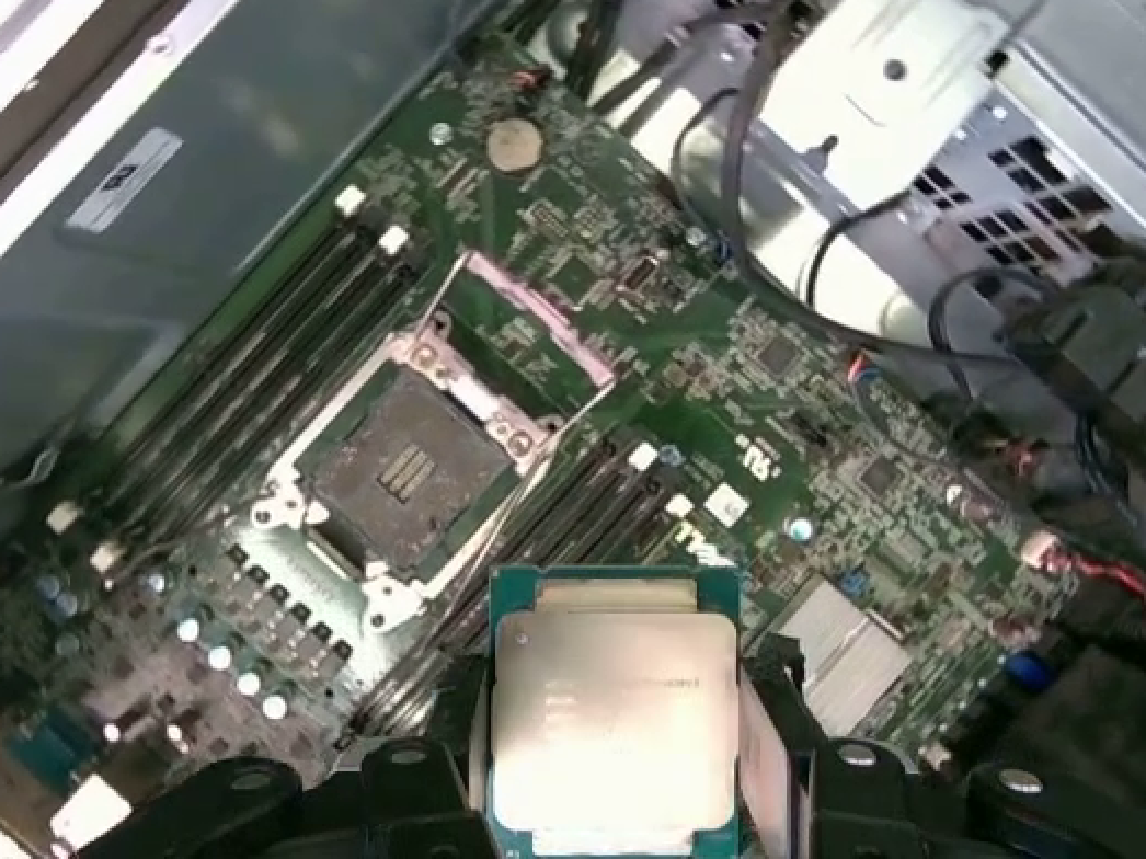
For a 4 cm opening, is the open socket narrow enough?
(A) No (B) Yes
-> A
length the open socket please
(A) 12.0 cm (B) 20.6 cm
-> A
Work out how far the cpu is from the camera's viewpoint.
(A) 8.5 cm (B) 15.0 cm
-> B
